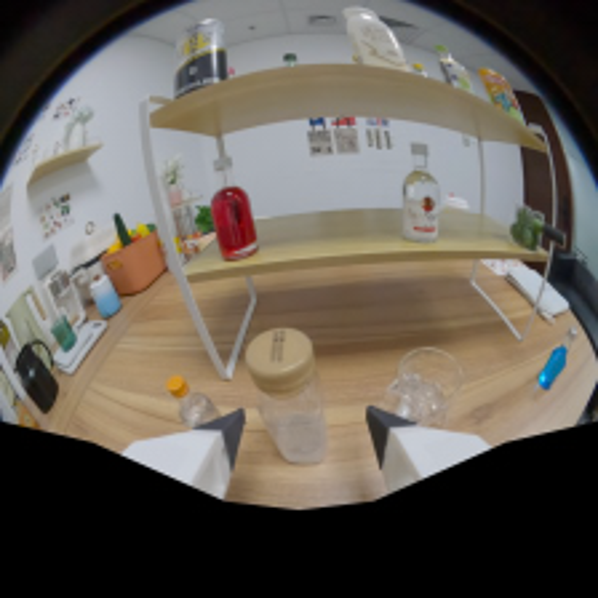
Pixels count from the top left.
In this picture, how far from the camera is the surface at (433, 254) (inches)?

7.3 in

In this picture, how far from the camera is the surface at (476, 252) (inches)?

7.0 in

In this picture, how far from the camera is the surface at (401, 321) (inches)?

13.8 in

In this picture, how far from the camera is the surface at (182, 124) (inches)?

6.6 in

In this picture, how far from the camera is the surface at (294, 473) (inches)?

7.0 in

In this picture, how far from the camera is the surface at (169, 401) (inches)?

10.4 in

